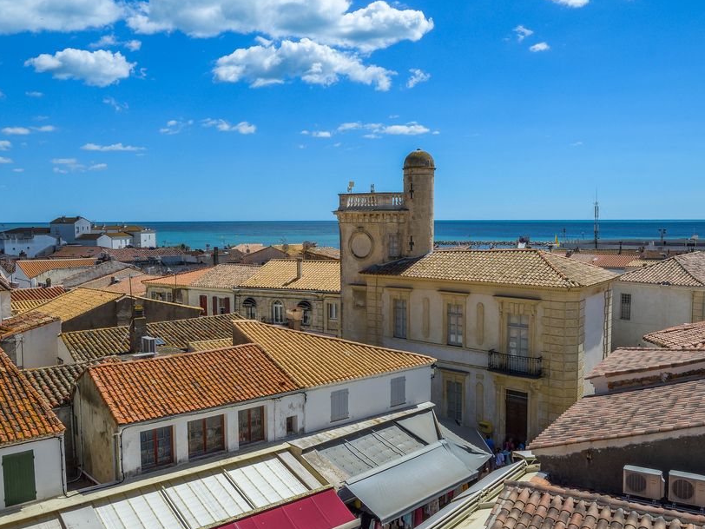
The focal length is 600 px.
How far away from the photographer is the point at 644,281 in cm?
3301

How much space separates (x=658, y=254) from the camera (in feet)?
171

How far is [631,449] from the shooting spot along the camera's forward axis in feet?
30.6

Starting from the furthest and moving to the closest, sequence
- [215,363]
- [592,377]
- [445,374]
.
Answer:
[445,374], [215,363], [592,377]

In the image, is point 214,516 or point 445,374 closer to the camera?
point 214,516

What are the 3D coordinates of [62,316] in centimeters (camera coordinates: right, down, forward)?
(-1447, 261, 3007)

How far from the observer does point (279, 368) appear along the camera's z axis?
60.7 ft

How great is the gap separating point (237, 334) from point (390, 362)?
224 inches

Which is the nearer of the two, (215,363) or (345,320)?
(215,363)

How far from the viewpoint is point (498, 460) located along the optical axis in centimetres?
2324

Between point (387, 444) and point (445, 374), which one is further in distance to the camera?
point (445, 374)

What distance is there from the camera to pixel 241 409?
16.8m

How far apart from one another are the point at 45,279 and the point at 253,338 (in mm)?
43277

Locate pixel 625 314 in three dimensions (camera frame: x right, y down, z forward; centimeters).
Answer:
(1563, 284, 3396)

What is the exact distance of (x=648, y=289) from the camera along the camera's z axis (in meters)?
32.7

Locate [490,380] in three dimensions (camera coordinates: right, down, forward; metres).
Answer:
(6.01, 5.08, 25.93)

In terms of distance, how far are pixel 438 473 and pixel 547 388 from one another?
8.58 m

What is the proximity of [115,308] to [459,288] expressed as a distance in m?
17.0

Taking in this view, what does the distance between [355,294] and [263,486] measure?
16.7 m

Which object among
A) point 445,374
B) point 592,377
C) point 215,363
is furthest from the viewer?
point 445,374

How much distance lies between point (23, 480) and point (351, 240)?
67.5 feet

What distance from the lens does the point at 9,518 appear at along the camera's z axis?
12.9 meters

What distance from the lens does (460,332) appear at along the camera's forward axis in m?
27.0
